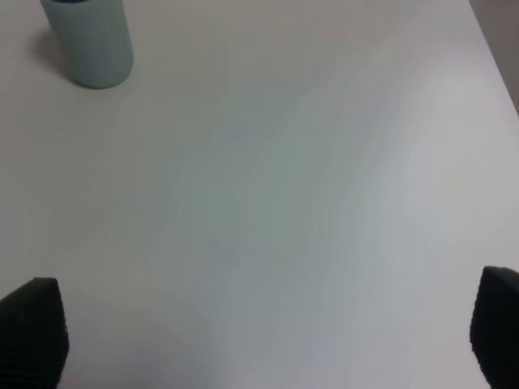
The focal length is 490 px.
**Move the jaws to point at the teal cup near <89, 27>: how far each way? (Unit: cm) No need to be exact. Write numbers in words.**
left thirteen centimetres, up four centimetres

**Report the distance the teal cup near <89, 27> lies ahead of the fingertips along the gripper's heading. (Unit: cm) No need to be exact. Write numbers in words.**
thirty-four centimetres

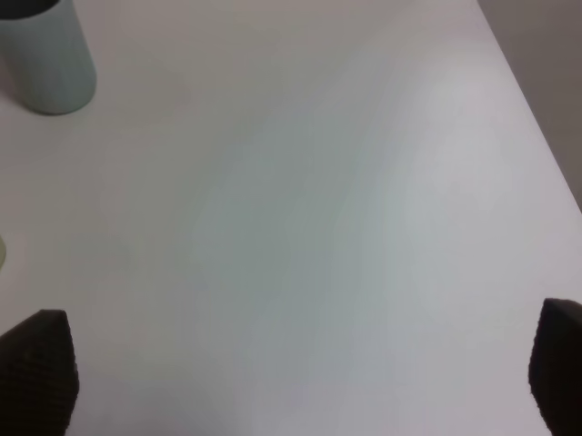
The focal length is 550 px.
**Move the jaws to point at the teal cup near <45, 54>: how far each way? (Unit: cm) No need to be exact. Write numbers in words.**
left sixteen centimetres, up three centimetres

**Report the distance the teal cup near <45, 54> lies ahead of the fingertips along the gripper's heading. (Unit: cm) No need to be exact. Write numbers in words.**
twenty-nine centimetres

